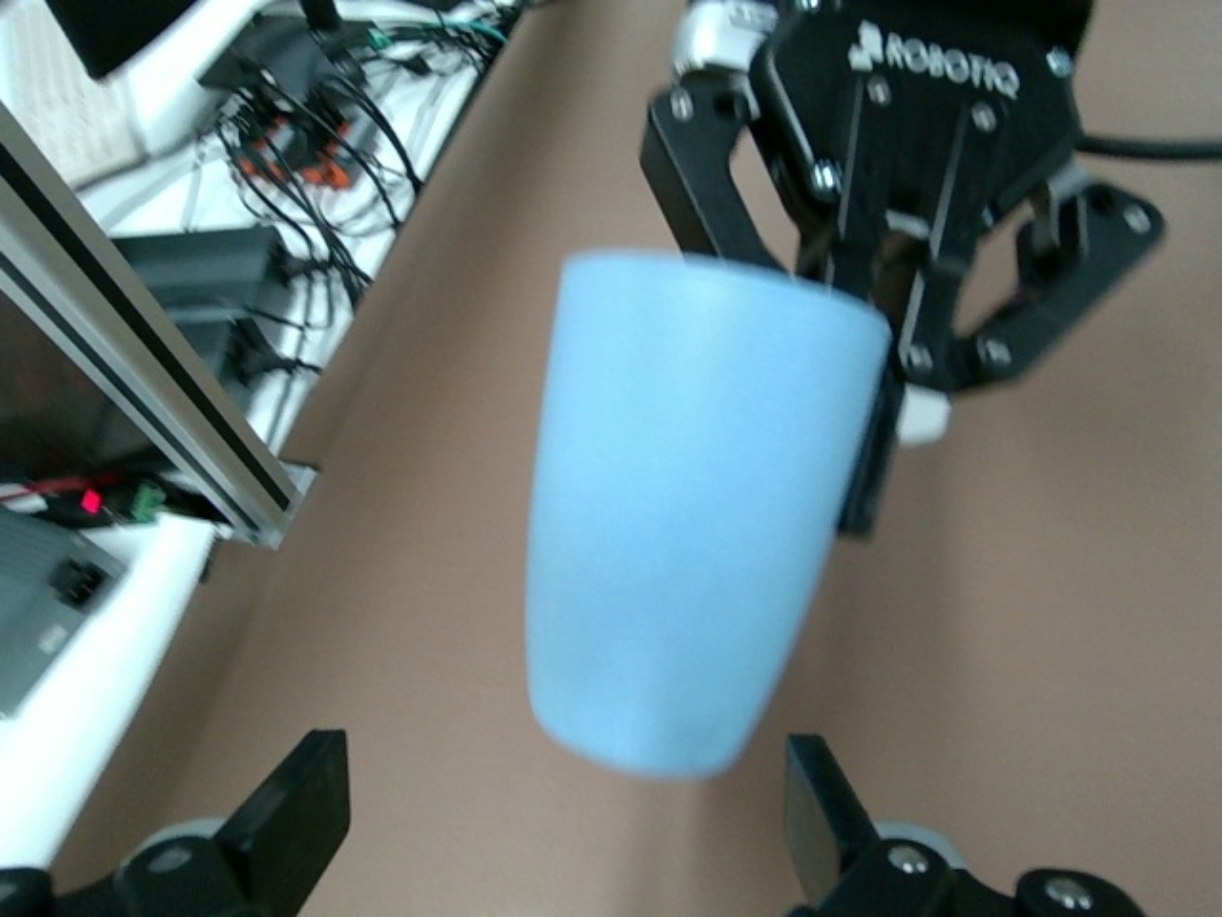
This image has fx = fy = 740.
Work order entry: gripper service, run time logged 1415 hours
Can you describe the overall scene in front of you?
A black Robotiq gripper is holding a pale blue cup above a plain brown surface, while another pair of black gripper fingers sits at the bottom of the view. To the left are a metal frame, white surfaces, grey and black equipment, and a tangle of dark cables.

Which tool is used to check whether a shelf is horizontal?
A spirit level

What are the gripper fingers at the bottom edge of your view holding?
Nothing, they are open and empty

Measured side to side, is the cup @ column 678, row 505 larger than 4 cm?
Yep.

Could you tell me how long the cup @ column 678, row 505 is in the real world? Reply in plain English.
In the real world, the longest dimension of the cup @ column 678, row 505 is about 12.1 cm.

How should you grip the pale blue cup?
Gently by its sides, without squeezing hard

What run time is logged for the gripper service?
The logged run time is 1415 hours.

